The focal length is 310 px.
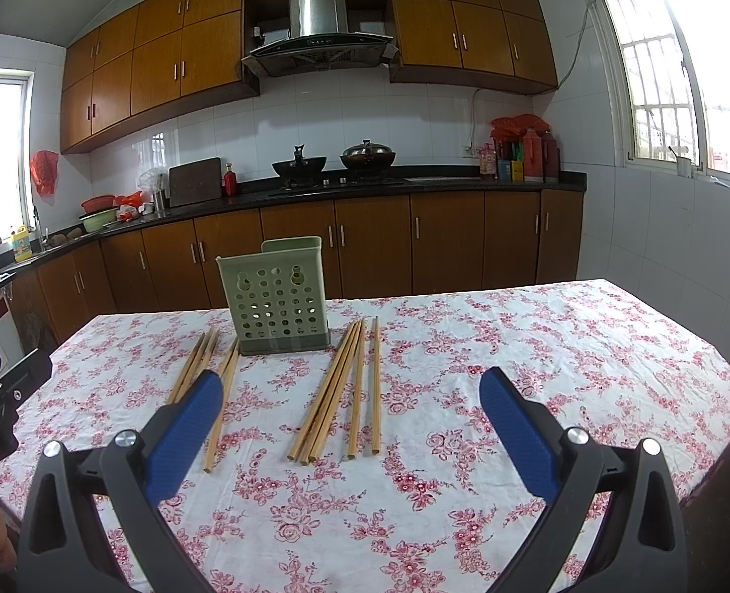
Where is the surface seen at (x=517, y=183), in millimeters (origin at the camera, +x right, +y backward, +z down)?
(886, -1545, -640)

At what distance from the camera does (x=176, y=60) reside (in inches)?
47.32

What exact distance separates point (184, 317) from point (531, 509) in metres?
0.596

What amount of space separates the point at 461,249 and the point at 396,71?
1171 millimetres

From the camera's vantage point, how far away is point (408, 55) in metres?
1.356

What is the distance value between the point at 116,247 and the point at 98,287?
0.285 meters

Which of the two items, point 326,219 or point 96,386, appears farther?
point 326,219

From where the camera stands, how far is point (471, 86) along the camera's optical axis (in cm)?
175.1

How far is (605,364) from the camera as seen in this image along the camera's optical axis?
1.033 feet

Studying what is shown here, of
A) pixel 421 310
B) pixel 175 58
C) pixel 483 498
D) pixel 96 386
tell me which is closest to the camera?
pixel 483 498

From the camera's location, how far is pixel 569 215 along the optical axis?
1.573 metres

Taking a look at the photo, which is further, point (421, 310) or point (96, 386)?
point (421, 310)

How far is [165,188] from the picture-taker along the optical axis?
1816mm

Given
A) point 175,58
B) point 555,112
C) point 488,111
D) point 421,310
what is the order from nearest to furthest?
point 421,310
point 175,58
point 555,112
point 488,111

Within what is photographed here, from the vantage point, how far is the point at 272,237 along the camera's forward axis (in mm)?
1512

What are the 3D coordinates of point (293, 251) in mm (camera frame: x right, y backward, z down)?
(-85, -358, -54)

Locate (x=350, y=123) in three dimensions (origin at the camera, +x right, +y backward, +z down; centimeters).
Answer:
(-8.5, -182.5, -114.7)

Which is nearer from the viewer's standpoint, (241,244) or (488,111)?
(241,244)

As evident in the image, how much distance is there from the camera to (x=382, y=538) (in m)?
0.173

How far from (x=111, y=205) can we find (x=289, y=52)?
1689 millimetres

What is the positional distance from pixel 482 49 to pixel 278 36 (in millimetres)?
1358

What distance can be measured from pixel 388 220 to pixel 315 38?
1.108m

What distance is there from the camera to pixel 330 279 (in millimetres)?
1625
